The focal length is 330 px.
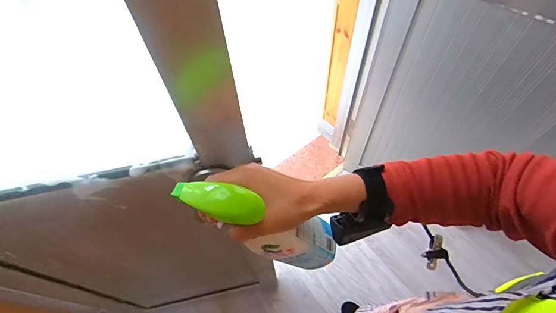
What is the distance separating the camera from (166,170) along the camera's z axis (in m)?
0.43

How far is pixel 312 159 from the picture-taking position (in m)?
1.54

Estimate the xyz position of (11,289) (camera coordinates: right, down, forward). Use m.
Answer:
(-0.535, 0.267, 0.668)

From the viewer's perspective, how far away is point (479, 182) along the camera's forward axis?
1.085 feet

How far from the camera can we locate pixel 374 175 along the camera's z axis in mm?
351

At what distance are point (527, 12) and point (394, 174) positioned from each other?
59.0 cm

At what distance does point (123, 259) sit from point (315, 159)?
98.4 cm

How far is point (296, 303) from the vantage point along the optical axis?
4.019 feet

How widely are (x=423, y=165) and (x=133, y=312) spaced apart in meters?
1.11

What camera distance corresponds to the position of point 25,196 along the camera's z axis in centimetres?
41.9

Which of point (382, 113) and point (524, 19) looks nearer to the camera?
point (524, 19)

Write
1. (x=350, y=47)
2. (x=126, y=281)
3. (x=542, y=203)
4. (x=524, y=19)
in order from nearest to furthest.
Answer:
(x=542, y=203) < (x=524, y=19) < (x=126, y=281) < (x=350, y=47)

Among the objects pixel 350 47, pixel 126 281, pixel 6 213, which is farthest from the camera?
pixel 350 47

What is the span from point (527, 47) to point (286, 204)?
726 millimetres

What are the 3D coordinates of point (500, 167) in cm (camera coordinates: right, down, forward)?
(22.3, 1.1, 33.3)

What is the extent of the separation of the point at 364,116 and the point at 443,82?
0.34 metres

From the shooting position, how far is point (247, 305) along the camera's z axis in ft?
4.00

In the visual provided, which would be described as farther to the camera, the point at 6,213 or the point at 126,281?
the point at 126,281

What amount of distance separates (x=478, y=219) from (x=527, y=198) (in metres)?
0.07

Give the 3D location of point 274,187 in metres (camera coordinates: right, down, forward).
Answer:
(-0.003, 0.031, 0.335)

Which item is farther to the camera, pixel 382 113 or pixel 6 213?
pixel 382 113

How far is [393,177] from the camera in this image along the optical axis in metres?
0.35

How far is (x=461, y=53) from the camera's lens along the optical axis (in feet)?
2.82
